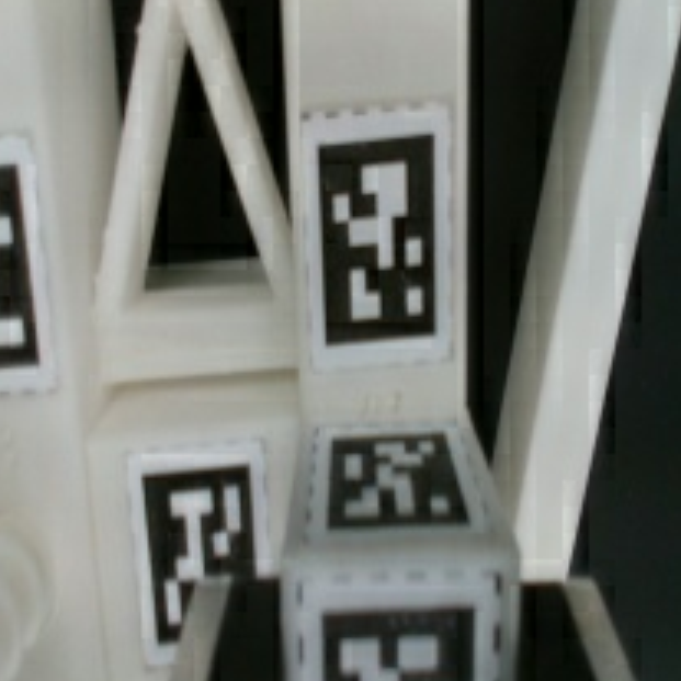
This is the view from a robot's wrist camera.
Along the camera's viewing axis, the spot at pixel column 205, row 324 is 11.8 centimetres out.
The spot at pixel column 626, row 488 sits 20.3 centimetres from the camera.
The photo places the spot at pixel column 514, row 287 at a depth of 19.1 centimetres.
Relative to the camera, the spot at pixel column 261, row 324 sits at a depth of 11.8 centimetres.
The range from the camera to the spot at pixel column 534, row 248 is 18.6 centimetres.
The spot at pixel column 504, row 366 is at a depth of 19.6 centimetres.
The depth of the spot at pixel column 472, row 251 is 18.9 centimetres.
